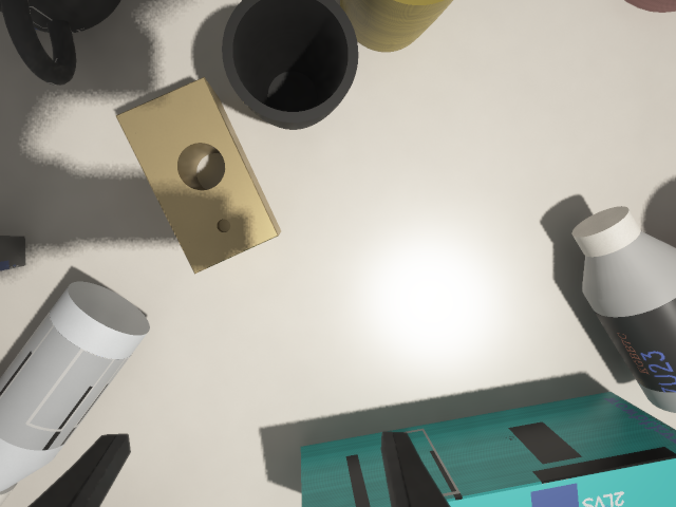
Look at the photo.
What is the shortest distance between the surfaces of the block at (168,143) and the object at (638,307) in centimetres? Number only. 16.1
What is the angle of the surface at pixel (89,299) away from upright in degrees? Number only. 0
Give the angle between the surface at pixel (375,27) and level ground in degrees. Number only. 87
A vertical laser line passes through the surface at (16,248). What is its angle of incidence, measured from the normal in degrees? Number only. 90
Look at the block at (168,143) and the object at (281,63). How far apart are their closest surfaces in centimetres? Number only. 1.3
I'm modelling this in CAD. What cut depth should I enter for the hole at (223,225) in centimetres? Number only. 0.6
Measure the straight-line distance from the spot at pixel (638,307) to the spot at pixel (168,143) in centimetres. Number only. 24.7
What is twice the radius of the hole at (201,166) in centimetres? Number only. 2.2
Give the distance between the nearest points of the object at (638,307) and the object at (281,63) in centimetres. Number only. 14.9
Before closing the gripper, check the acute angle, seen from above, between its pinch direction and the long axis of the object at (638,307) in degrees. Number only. 55
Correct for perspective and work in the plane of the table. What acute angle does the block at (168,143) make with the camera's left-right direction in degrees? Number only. 66
